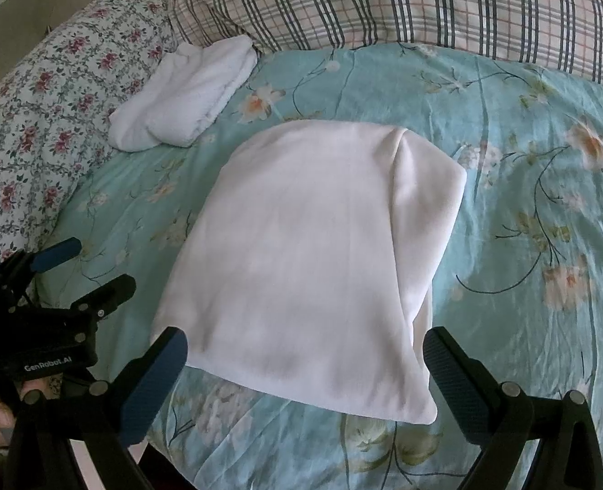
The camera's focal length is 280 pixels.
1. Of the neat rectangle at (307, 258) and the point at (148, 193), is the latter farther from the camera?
Yep.
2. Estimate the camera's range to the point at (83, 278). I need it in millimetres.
374 millimetres.
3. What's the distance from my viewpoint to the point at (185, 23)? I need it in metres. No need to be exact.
0.54 metres.
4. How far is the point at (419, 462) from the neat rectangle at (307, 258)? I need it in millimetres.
182 millimetres.
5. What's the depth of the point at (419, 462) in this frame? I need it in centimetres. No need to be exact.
14 centimetres.
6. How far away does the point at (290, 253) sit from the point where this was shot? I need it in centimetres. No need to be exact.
22 centimetres.
